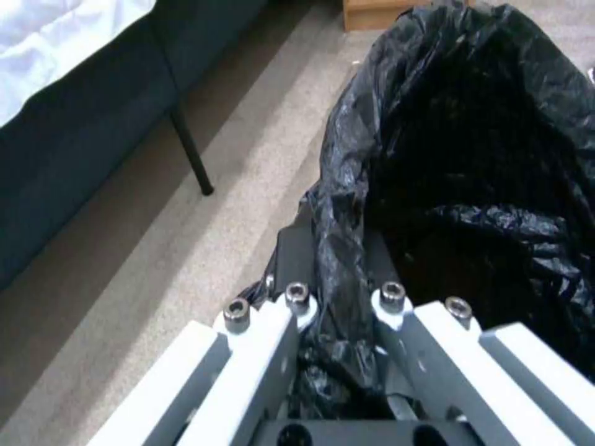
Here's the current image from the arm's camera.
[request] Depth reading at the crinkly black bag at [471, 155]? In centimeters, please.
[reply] approx. 18.0 cm
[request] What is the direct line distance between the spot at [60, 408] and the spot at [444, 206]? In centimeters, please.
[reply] approx. 62.5 cm
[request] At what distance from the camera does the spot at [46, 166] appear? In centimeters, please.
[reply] approx. 40.1 cm
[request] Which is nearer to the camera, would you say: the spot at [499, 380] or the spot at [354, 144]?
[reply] the spot at [499, 380]
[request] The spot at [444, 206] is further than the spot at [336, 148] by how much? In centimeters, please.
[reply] approx. 7.7 cm
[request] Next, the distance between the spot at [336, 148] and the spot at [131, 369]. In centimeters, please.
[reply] approx. 53.7 cm
